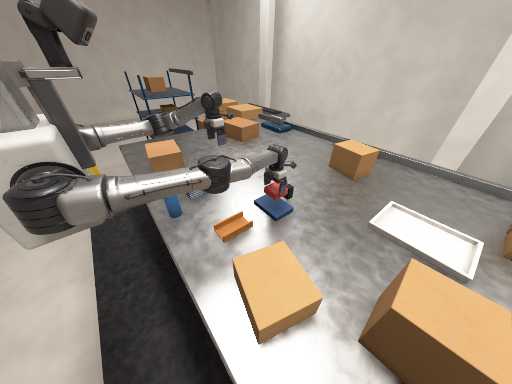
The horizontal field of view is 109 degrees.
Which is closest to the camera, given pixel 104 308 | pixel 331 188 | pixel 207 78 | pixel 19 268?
pixel 331 188

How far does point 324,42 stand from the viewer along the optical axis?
339.0cm

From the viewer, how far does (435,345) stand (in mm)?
357

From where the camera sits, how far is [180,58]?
5684 millimetres

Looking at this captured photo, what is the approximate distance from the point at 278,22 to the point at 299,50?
0.839 metres

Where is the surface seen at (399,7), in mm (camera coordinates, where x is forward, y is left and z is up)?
(2501, -1952, 2509)

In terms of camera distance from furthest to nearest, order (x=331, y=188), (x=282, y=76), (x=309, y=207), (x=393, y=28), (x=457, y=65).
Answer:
(x=282, y=76) > (x=393, y=28) > (x=457, y=65) > (x=331, y=188) > (x=309, y=207)

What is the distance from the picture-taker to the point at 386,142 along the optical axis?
125.46 inches

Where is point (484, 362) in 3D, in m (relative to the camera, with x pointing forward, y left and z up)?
(0.324, -0.403, -0.301)

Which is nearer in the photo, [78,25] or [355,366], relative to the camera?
[78,25]

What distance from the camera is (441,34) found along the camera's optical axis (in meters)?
2.304

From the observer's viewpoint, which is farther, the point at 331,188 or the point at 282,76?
the point at 282,76

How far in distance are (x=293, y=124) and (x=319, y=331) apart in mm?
1957

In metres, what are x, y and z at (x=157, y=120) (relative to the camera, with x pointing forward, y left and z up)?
(0.887, 0.475, 0.345)

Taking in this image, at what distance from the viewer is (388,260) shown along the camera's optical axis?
738 mm

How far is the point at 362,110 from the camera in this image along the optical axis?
10.828 ft

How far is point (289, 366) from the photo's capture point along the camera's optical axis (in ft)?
1.577

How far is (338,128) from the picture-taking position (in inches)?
148.09

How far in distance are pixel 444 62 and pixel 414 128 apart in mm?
831

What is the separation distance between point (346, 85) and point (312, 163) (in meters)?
2.861

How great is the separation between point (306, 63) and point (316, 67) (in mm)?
271

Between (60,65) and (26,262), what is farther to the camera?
(26,262)

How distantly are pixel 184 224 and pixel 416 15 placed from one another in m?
3.794
